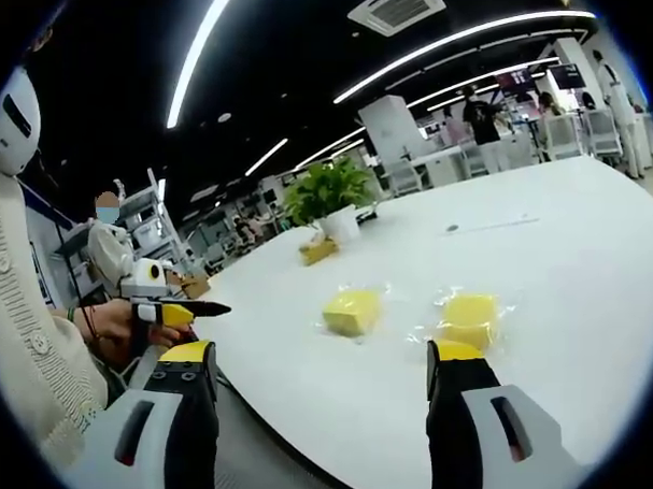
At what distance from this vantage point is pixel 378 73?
3.263 metres

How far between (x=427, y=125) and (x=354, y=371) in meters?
6.199

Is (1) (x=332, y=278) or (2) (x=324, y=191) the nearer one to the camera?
(1) (x=332, y=278)

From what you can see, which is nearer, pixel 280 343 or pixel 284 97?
pixel 280 343

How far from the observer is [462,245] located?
45.1 cm

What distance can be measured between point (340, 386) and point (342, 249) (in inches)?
23.15

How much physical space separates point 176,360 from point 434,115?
6471 millimetres

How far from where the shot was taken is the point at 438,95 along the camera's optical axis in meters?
4.483

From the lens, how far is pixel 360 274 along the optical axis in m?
0.570

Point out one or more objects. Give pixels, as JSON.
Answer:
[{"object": "cream sleeve", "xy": [17, 313]}]

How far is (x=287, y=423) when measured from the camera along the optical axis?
226 millimetres

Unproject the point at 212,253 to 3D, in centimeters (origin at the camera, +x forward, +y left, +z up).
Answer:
(514.4, 282.8, -21.4)

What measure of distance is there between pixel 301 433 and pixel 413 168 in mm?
3539

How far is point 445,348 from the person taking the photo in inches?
3.25

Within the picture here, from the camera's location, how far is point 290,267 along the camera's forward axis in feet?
3.016

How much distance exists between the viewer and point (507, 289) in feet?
0.857

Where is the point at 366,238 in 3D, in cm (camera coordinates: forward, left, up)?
(83.7, -14.8, 2.4)

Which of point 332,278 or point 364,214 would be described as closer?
point 332,278
